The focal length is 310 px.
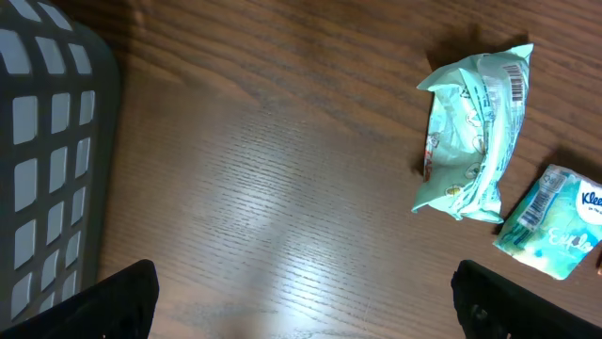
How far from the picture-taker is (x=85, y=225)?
22.7cm

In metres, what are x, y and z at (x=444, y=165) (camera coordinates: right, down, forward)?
(0.100, -0.003, 0.215)

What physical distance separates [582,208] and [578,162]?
1.77 inches

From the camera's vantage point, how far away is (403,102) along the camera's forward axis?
8.91 inches

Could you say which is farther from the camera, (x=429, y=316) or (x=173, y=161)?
(x=429, y=316)

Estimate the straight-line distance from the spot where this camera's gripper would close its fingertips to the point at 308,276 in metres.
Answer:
0.19

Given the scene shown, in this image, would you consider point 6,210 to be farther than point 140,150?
No

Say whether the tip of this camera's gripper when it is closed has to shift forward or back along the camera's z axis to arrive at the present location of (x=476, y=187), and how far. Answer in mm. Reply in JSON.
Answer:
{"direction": "forward", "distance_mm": 103}

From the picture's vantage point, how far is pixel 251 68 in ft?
0.74

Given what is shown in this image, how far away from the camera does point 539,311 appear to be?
2.47 inches

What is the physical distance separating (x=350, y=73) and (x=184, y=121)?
0.13 meters

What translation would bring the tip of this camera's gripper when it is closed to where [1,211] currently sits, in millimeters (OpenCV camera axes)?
(-141, -14, 48)

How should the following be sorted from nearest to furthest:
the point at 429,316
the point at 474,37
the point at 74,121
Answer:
the point at 74,121
the point at 474,37
the point at 429,316

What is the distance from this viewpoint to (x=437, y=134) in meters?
0.22

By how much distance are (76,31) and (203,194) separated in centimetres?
14.0

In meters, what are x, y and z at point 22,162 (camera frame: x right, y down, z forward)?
(-0.137, -0.004, 0.147)

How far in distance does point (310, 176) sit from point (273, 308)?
0.14 m

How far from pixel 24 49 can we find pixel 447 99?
22.9cm

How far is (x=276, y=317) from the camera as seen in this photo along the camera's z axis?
0.29 m

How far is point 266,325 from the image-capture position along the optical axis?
0.30 m

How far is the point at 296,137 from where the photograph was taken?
0.24 metres

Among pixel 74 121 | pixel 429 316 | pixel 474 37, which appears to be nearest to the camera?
pixel 74 121

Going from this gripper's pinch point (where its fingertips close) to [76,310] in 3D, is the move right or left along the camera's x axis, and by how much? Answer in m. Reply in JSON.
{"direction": "left", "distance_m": 0.050}

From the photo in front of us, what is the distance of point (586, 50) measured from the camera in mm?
208

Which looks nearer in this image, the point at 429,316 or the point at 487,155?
the point at 487,155

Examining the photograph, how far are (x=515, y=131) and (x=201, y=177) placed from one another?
232 millimetres

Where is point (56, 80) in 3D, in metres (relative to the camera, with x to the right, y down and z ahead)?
(-0.129, -0.047, 0.158)
